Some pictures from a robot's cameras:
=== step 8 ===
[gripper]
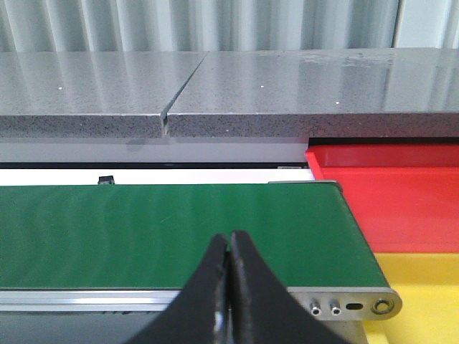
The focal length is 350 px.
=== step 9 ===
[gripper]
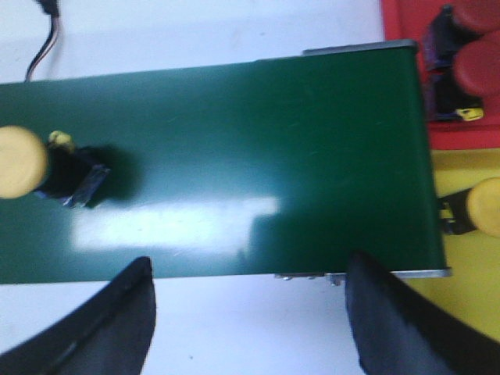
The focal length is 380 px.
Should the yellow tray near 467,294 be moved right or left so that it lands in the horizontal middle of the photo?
left
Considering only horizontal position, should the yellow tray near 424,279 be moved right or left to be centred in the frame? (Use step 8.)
left
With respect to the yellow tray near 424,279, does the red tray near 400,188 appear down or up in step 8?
up
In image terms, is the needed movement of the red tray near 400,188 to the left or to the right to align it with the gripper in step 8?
left
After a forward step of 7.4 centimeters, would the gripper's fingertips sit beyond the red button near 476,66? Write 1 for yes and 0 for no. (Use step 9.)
0
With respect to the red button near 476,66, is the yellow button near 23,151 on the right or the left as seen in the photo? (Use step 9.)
left
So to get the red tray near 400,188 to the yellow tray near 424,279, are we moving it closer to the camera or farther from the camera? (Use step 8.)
closer
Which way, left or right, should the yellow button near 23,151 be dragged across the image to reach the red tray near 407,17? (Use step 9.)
right
